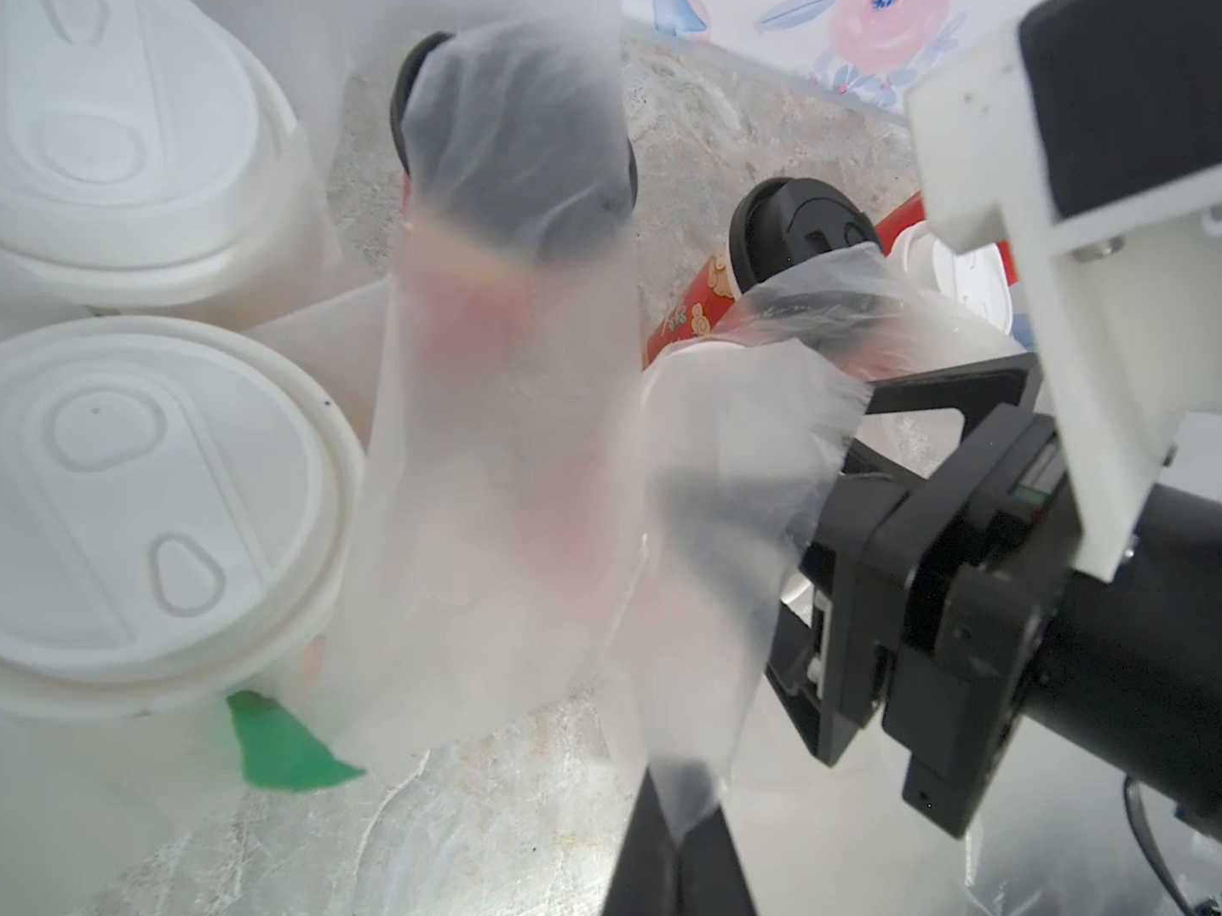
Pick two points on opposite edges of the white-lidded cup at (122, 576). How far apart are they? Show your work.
Actual span: about 8.4 cm
Edges: (122, 317), (122, 718)
Span in the image = 718 - 317 = 401 px
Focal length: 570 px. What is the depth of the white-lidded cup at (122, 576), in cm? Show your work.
Distance = focal length * actual span / span in the image = 570 * 8.4 / 401 = 11.9 cm
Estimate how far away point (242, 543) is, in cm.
13.1
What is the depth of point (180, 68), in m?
0.147
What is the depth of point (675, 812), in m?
0.079
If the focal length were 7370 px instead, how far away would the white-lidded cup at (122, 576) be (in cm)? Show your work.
Distance = focal length * actual span / span in the image = 7370 * 8.4 / 401 = 154.4 cm
